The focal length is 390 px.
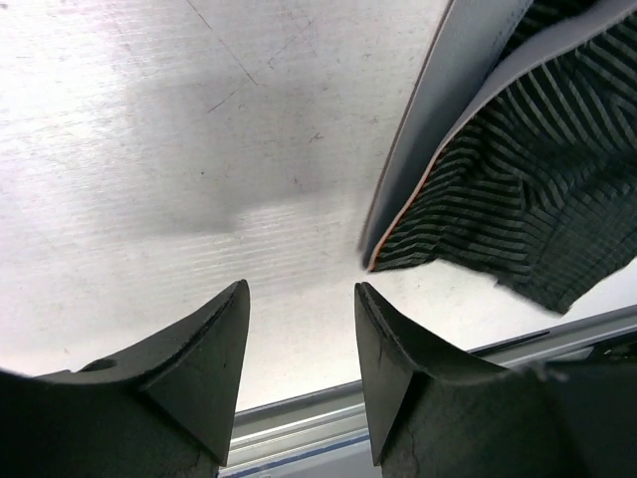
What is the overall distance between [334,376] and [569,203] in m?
0.179

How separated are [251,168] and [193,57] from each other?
0.146 ft

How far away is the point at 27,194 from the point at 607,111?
239mm

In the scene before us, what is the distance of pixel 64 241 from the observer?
0.500 ft

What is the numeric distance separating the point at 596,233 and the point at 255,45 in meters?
0.225

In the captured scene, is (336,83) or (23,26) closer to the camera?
(23,26)

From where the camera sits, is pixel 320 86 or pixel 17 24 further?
pixel 320 86

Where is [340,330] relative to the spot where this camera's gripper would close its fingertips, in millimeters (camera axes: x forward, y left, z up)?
(87, -20, -35)

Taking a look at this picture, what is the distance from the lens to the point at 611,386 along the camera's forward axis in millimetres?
33

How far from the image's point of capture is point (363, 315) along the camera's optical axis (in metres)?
0.123

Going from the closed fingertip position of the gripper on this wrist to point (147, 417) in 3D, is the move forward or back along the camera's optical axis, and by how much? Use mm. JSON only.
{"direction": "back", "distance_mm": 88}

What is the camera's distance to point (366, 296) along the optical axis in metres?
0.125

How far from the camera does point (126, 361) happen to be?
0.076 meters

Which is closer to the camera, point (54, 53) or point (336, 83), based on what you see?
point (54, 53)

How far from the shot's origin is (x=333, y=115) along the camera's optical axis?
0.488 feet

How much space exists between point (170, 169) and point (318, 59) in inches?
2.64

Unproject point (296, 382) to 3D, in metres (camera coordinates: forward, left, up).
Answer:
(0.262, 0.014, -0.093)

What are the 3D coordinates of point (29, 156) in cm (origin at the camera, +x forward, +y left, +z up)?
(13.0, 9.6, 2.9)

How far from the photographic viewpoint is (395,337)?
9.1 centimetres

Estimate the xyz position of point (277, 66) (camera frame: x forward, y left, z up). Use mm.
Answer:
(132, 13, 60)

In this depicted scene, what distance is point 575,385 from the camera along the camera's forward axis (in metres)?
0.033

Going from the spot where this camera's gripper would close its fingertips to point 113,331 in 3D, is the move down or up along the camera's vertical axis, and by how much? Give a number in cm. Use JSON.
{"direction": "down", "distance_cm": 2.6}

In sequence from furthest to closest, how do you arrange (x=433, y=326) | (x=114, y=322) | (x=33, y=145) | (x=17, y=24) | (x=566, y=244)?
(x=433, y=326)
(x=566, y=244)
(x=114, y=322)
(x=33, y=145)
(x=17, y=24)

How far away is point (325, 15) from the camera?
0.415 feet

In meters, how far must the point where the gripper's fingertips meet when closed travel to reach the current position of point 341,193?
0.049

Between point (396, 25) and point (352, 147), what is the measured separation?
46 mm

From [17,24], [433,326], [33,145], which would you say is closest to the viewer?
[17,24]
